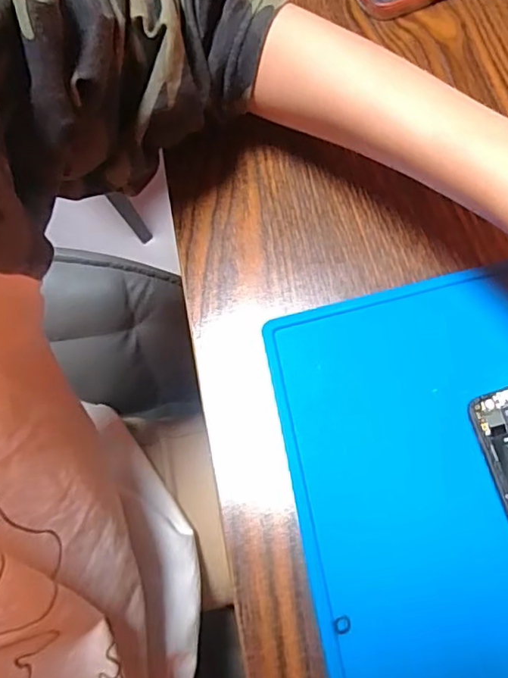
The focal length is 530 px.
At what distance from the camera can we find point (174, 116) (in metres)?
0.252

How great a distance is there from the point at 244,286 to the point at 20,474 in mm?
147

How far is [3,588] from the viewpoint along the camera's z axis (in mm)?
285

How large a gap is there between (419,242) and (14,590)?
25.4 centimetres

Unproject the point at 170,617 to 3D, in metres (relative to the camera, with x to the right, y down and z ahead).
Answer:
(-0.054, 0.203, 0.467)

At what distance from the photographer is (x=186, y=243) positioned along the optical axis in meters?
0.298

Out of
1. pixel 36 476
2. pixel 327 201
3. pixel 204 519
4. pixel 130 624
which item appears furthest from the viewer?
pixel 204 519

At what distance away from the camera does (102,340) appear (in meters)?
0.538

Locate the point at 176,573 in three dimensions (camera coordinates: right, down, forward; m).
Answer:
(-0.052, 0.176, 0.476)

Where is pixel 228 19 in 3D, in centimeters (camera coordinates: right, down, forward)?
(-1.1, -15.6, 24.0)

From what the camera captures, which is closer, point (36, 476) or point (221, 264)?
point (221, 264)

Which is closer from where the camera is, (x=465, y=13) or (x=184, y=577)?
(x=465, y=13)

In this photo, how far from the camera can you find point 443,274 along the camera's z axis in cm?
26.1

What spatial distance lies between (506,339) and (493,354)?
11 millimetres

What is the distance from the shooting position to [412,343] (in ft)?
0.835

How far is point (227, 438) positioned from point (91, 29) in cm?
18.8

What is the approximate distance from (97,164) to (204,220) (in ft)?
0.205

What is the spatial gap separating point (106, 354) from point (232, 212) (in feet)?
0.939

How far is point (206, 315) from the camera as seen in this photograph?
282 millimetres

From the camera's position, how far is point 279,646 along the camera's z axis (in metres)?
0.235

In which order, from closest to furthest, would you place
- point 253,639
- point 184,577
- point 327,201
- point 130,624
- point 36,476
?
point 253,639 → point 327,201 → point 36,476 → point 130,624 → point 184,577

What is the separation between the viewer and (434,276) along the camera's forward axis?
0.863 ft
